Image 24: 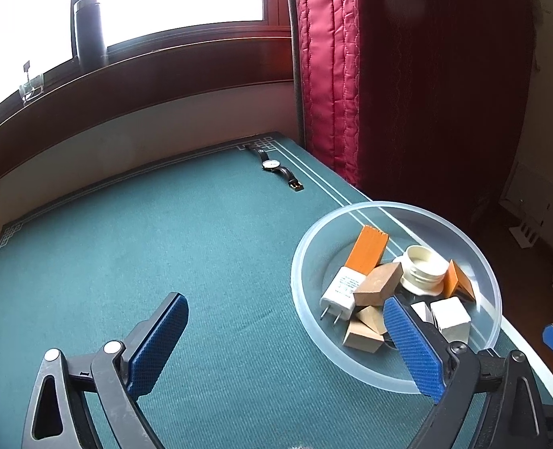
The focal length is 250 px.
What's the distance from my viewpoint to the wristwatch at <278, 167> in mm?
404
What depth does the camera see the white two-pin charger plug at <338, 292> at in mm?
209
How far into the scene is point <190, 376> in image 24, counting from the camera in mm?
172
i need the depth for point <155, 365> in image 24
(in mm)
66
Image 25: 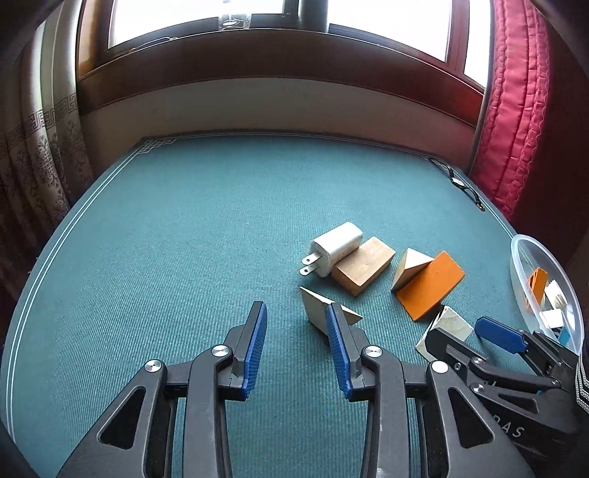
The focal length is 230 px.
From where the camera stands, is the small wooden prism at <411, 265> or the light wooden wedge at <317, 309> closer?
light wooden wedge
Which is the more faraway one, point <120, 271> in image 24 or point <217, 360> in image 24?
point <120, 271> in image 24
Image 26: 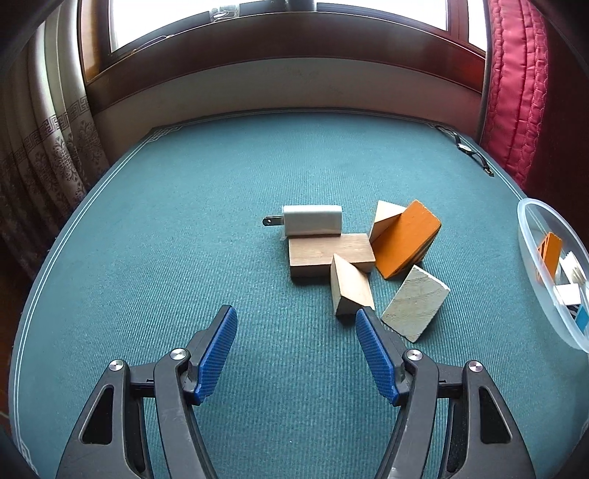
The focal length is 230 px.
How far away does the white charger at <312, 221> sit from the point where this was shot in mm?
160
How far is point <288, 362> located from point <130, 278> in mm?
151
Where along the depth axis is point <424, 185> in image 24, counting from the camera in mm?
472
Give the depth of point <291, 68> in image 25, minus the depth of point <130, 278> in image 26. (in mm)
185
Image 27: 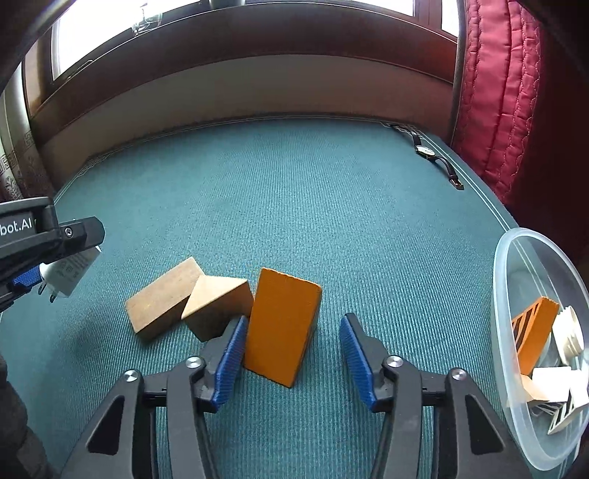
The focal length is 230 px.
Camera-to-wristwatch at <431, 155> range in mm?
258
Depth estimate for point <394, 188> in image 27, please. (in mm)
211
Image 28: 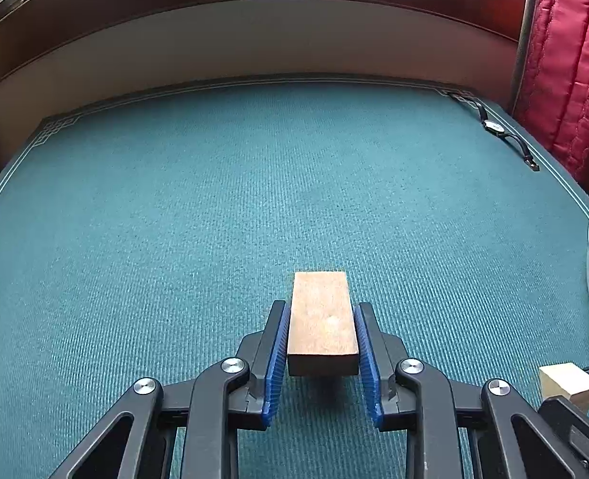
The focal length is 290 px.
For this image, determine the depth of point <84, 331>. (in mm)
138
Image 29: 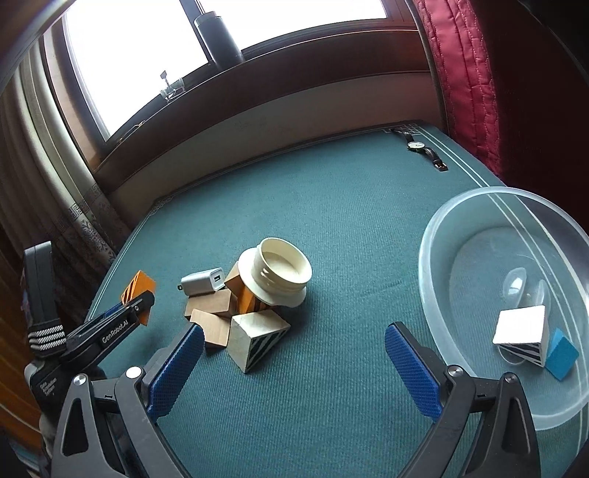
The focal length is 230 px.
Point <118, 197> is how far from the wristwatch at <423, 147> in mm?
865
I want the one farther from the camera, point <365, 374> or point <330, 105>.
point <330, 105>
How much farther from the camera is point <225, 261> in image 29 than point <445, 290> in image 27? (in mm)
135
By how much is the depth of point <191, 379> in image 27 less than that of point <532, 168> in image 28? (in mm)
187
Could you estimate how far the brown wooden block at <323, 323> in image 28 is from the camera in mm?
112
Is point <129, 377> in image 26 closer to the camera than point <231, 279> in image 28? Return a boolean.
true
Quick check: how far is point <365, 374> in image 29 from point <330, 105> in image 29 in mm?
499
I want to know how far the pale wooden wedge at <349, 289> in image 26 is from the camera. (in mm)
129
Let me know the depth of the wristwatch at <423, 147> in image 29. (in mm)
300
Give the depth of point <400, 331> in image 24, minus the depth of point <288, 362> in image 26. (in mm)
-36
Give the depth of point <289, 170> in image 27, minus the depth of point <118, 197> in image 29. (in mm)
-354
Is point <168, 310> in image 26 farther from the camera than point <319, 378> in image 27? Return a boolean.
true
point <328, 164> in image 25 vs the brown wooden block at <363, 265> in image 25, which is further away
point <328, 164> in image 25
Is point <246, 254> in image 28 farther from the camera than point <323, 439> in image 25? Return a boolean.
true
